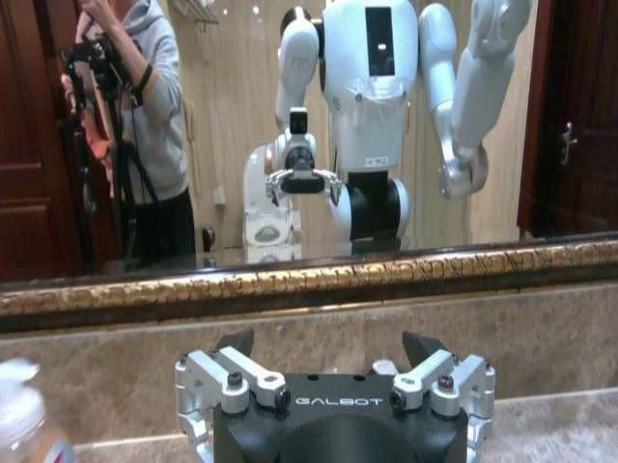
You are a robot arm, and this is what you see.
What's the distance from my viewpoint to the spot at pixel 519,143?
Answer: Maybe 141.8 centimetres.
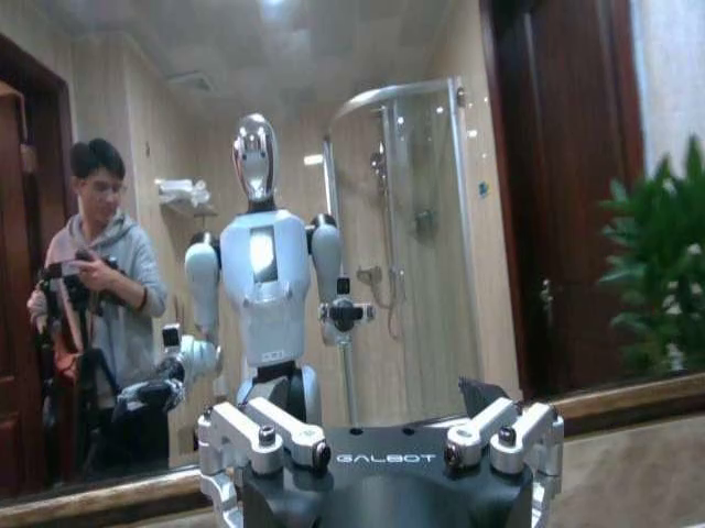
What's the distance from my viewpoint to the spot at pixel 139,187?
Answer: Maybe 202.2 centimetres.
